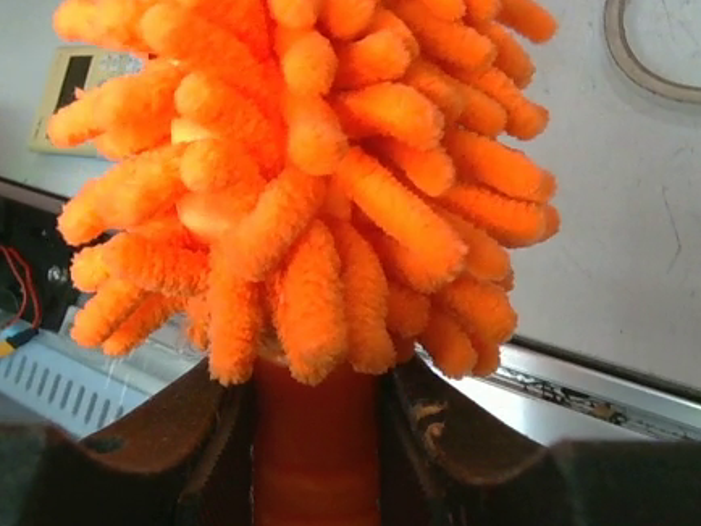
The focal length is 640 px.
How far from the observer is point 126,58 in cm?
40.0

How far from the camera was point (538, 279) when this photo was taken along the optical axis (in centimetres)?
28.9

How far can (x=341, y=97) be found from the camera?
10.5cm

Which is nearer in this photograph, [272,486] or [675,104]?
[272,486]

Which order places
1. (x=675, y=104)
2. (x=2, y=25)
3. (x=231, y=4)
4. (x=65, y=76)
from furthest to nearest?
(x=2, y=25)
(x=65, y=76)
(x=675, y=104)
(x=231, y=4)

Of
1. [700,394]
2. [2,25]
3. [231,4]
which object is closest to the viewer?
[231,4]

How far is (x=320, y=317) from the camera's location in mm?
93

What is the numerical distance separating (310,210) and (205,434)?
37mm

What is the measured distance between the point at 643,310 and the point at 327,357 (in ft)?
0.715

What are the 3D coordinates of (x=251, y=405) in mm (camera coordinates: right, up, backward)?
(-16, -24, -106)

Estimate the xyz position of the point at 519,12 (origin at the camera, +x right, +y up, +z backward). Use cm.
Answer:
(3.5, 5.3, -13.5)

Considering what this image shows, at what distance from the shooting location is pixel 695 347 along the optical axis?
260 millimetres

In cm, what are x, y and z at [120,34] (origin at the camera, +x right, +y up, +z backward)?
(-3.8, 3.8, -10.4)

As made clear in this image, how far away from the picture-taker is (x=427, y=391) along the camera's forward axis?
0.103 meters

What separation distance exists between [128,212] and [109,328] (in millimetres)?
20

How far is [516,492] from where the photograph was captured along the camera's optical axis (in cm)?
4.3

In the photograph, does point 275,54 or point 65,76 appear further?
point 65,76

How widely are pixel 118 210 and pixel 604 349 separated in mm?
229

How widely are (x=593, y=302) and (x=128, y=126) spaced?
23.0 centimetres

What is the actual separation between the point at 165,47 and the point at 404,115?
0.038 metres

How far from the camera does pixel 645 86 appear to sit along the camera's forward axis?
28.0cm

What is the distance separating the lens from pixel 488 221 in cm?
11.7

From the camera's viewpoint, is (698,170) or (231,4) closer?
(231,4)
